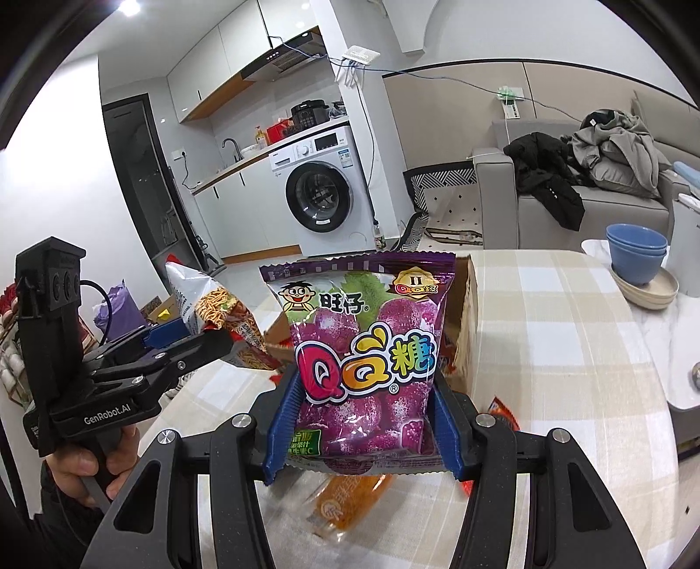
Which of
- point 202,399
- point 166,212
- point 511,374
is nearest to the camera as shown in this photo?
point 511,374

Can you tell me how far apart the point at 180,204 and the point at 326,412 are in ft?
10.644

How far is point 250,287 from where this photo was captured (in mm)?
2140

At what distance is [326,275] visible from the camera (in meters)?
0.110

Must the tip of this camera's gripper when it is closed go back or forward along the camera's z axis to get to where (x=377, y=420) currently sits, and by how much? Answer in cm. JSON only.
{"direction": "back", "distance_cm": 3.7}

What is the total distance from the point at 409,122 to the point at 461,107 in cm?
46.4

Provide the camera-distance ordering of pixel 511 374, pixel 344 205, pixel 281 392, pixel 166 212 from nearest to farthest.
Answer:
pixel 281 392 → pixel 511 374 → pixel 344 205 → pixel 166 212

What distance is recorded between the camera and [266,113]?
2.174 m

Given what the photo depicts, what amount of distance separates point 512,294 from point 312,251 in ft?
6.366

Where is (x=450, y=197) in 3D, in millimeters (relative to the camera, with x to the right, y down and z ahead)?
(784, -896, 2070)

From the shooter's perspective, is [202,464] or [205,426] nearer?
[202,464]

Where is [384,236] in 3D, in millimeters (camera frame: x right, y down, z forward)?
(181, -464, 1827)

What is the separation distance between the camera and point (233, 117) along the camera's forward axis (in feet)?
7.558

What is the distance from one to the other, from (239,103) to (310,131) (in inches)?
61.74

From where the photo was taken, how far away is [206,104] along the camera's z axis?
198.3cm

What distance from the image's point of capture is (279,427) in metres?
0.076

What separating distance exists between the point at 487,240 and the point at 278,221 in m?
1.737

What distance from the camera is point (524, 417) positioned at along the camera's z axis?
0.207 metres

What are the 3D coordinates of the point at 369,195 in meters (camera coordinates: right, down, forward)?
(0.075, -0.727, 1.719)

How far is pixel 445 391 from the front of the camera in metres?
0.093

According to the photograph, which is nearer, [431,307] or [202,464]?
[202,464]

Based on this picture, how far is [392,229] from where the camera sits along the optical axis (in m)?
1.783

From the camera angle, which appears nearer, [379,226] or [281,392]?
[281,392]

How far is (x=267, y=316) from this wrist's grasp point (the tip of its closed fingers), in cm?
42.4

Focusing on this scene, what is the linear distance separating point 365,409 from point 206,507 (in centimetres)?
26.6

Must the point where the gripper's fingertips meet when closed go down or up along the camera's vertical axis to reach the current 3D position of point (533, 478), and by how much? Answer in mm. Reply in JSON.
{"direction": "down", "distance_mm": 19}

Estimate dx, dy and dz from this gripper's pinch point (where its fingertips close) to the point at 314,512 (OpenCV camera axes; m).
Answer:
(-0.041, 0.153, 0.056)
